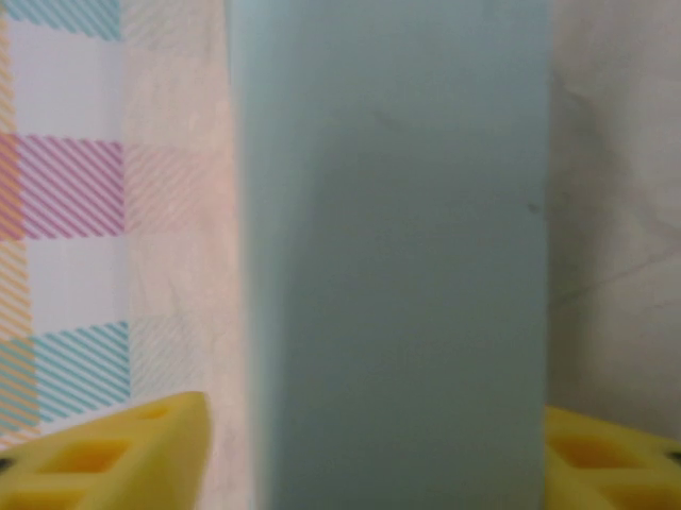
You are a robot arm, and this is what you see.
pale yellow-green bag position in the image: Not in view.
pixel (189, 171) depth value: 10.4 inches.
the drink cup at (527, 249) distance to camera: Drink cup not visible.
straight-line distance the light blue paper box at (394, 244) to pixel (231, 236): 7.2 inches.
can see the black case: False.
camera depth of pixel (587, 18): 3.6 inches.
